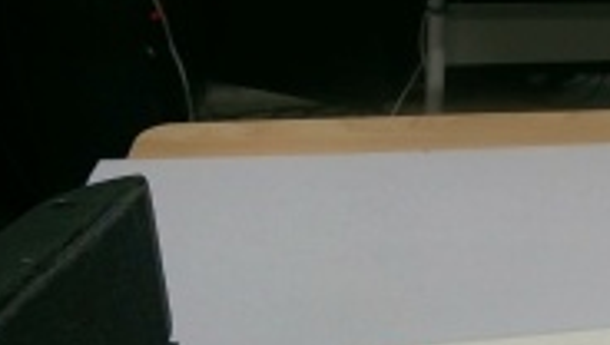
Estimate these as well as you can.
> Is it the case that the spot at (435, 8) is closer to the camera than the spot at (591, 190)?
No
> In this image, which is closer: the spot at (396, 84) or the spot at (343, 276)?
The spot at (343, 276)
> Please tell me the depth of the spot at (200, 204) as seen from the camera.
42 centimetres
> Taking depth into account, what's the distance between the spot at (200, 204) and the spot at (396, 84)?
163 centimetres
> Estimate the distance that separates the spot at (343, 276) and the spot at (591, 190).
17 centimetres
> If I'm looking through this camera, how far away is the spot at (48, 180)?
153 centimetres
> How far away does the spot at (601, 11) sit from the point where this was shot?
172 centimetres
